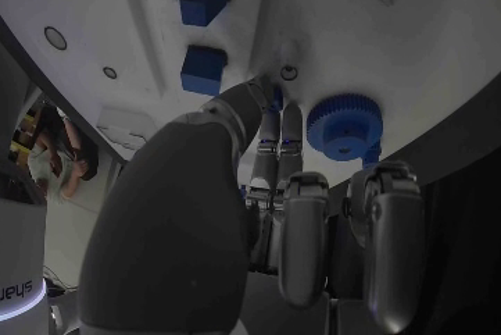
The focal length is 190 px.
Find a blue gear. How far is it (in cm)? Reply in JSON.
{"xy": [346, 123], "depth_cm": 11.5}
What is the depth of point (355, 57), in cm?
8.6
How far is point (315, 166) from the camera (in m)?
0.21
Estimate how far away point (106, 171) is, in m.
1.49
